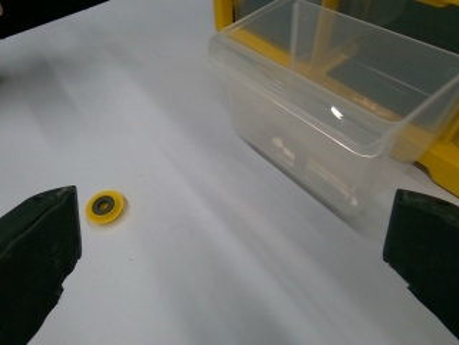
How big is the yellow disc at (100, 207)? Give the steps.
True size ≈ 3.0 cm
Edge pixels: (86, 207), (124, 207)
Size in the image = 124 − 86 = 38 px
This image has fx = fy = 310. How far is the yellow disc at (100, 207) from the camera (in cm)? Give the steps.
Depth = focal length × true size ÷ size in the image = 310 × 3.0 ÷ 38 = 24.5 cm
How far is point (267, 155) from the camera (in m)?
0.257
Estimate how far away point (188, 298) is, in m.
0.194
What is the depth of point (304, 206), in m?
0.224
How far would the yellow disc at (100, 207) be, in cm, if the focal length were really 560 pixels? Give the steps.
Depth = focal length × true size ÷ size in the image = 560 × 3.0 ÷ 38 = 44.2 cm
